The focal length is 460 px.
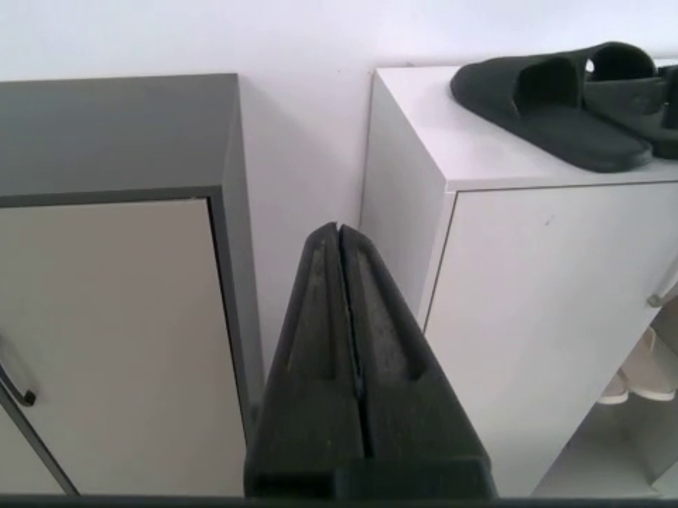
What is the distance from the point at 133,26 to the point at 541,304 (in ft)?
1.848

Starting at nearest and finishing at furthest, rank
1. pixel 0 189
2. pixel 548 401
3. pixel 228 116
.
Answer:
1. pixel 0 189
2. pixel 228 116
3. pixel 548 401

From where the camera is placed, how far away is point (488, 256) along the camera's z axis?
45.1 centimetres

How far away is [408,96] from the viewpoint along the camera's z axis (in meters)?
0.531

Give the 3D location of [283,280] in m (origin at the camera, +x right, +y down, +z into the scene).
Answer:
(-0.102, 0.047, 0.814)

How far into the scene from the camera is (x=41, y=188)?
35.1cm

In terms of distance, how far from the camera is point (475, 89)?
49.4cm

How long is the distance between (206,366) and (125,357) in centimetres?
8.6

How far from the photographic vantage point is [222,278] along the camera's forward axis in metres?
0.423

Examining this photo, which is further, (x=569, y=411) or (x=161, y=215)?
(x=569, y=411)

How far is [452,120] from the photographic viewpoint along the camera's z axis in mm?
483

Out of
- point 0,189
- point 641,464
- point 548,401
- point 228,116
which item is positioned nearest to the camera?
point 0,189

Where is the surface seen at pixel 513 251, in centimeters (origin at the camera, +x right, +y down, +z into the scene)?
(16.4, -0.2, 45.3)

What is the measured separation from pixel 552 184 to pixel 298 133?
358 millimetres

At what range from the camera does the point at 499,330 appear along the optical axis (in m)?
0.527

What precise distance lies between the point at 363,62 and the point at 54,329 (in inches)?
18.91

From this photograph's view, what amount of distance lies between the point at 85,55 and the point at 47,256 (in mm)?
300

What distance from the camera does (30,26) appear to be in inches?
20.06

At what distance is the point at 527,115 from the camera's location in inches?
18.29

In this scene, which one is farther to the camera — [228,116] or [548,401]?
[548,401]

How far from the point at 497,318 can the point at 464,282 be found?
76 mm

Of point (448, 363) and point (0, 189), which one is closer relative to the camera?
point (0, 189)

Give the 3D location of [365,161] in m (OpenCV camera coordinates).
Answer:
(0.036, -0.137, 0.691)
